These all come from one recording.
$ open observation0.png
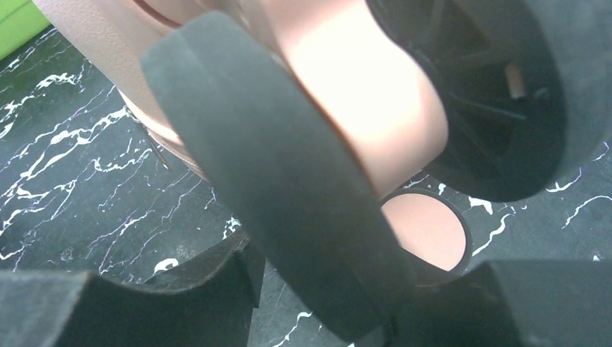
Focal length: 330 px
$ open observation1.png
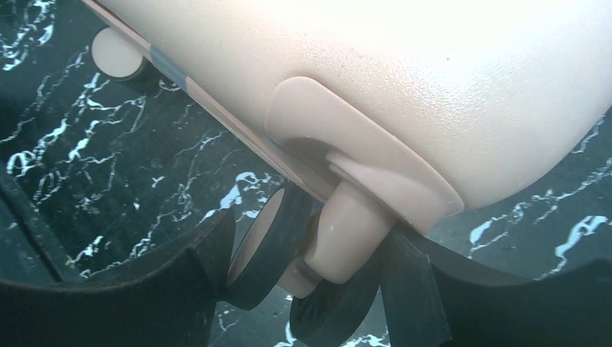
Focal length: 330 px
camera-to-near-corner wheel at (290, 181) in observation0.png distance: 4 centimeters
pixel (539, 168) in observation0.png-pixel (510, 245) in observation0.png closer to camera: pixel (539, 168) in observation0.png
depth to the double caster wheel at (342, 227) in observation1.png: 11 centimeters
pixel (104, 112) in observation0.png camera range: 35 centimeters
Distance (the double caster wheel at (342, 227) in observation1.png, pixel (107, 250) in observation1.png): 33 centimeters
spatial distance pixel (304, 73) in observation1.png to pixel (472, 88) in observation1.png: 5 centimeters
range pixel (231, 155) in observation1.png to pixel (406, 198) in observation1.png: 26 centimeters
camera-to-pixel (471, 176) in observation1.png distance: 10 centimeters
